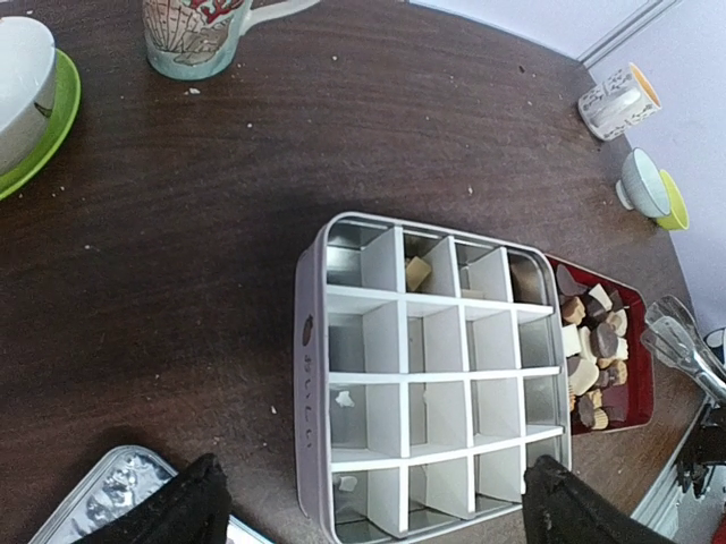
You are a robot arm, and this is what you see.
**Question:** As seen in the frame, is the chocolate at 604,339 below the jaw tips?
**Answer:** No.

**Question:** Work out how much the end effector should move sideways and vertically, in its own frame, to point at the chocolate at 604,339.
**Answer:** It's 0.22m right and 0.10m down in the gripper's frame.

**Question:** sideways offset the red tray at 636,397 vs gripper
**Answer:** Around 0.32m right.

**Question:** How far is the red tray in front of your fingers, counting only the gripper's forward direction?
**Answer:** 0.23m along the approach axis.

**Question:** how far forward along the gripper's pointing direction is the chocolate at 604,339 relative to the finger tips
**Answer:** 0.21m ahead.

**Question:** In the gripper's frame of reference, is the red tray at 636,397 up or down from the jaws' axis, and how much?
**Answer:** The gripper's vertical error to the red tray at 636,397, expressed in its own frame, is 0.20m down.

